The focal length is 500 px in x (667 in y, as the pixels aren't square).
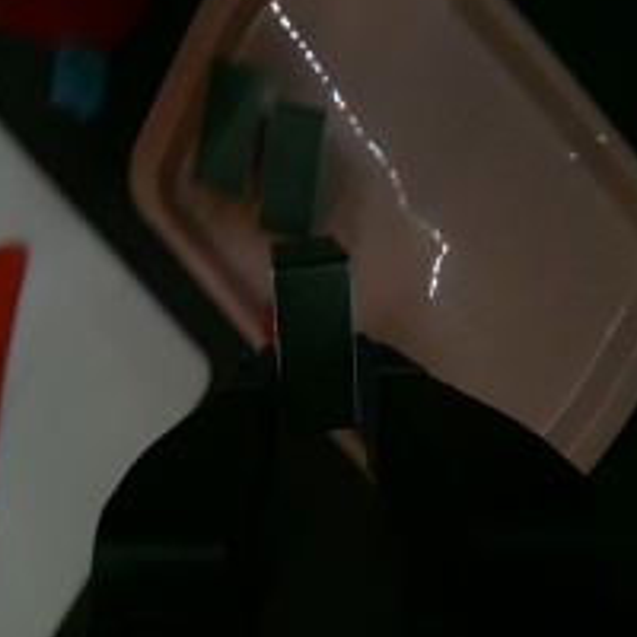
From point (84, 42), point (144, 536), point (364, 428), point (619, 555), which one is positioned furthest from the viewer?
point (619, 555)

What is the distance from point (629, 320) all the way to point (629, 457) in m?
0.047

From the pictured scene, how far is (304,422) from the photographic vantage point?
0.437 feet

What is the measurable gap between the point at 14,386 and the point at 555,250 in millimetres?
251

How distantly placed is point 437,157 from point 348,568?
0.147 m

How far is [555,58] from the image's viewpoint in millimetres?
208

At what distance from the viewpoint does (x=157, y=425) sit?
228 mm

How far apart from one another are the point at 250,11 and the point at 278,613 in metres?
0.207

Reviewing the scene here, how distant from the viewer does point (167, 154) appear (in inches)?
8.32

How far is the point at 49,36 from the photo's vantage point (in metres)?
0.175

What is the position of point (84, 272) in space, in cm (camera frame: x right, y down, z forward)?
(-10.7, -1.6, 22.2)

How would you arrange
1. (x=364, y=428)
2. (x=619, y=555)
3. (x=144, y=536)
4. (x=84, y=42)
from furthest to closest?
(x=619, y=555)
(x=84, y=42)
(x=364, y=428)
(x=144, y=536)

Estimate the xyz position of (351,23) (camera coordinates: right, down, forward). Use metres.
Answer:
(0.014, -0.095, 0.213)

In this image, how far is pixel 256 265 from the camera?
224mm

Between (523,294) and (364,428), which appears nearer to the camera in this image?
(364,428)

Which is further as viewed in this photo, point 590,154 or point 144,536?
point 590,154

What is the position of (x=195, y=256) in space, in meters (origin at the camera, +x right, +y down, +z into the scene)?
(-0.053, -0.020, 0.213)

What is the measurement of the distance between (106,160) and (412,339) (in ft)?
0.494

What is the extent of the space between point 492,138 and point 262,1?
10.8cm

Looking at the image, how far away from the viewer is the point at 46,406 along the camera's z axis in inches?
8.98

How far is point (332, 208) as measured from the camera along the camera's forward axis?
22.1cm

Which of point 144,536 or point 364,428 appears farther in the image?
point 364,428

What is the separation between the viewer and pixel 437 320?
22.4 cm
